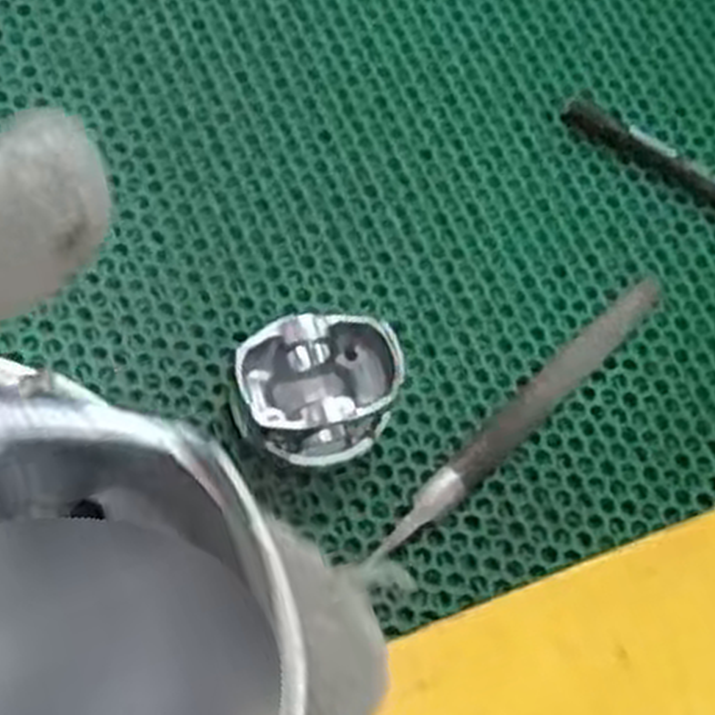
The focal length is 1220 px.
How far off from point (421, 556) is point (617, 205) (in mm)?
241

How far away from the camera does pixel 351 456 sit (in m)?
0.610

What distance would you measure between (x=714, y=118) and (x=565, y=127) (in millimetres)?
94

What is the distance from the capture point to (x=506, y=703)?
1.416ft

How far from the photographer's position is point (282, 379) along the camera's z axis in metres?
0.620

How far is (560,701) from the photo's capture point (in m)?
0.435

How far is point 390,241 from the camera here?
2.231 feet

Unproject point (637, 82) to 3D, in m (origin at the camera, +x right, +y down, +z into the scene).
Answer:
(0.169, -0.168, 0.750)

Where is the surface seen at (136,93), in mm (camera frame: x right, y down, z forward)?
(-127, -152, 690)

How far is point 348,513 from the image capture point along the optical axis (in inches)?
24.36

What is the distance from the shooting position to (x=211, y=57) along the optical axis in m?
0.706

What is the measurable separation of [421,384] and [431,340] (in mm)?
26

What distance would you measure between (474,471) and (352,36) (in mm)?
275

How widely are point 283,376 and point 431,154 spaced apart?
0.173 metres

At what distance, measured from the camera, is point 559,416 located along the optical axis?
25.84 inches

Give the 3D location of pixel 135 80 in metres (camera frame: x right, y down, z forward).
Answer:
(-0.128, -0.160, 0.692)

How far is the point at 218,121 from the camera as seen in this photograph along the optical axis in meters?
0.692
